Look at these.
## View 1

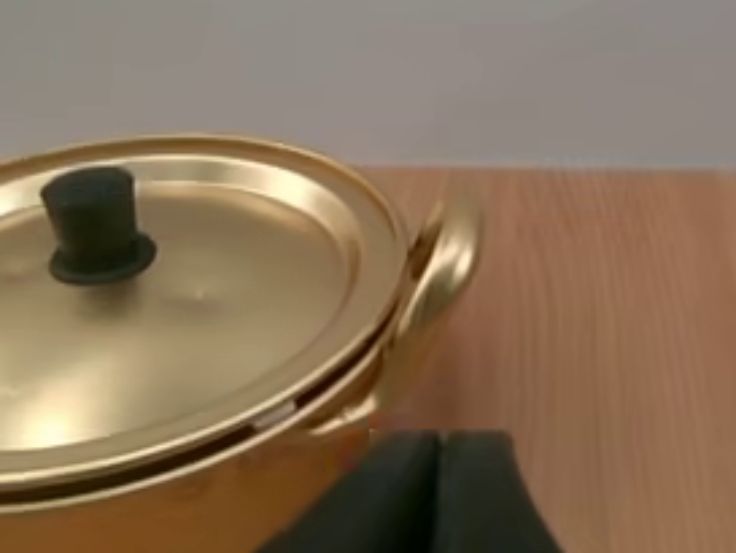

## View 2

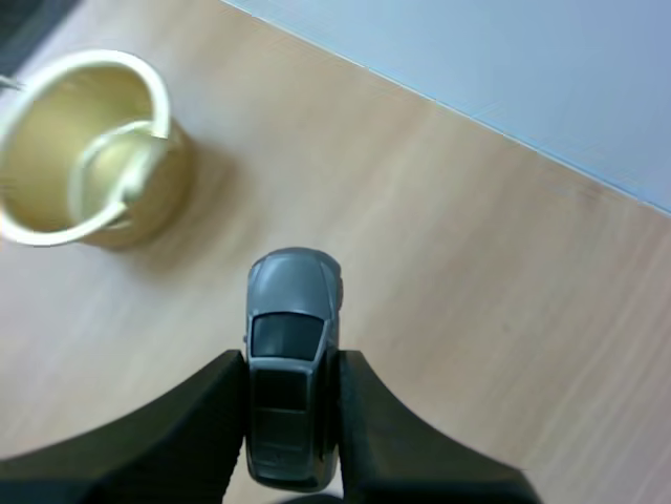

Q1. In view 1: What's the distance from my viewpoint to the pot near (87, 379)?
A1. 10.4 inches

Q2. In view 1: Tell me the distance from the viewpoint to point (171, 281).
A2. 11.5 inches

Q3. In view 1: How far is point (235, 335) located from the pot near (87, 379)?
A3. 1.4 inches

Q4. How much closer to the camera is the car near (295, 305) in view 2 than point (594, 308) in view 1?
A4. 11.1 inches

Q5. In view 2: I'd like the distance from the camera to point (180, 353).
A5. 12.3 inches

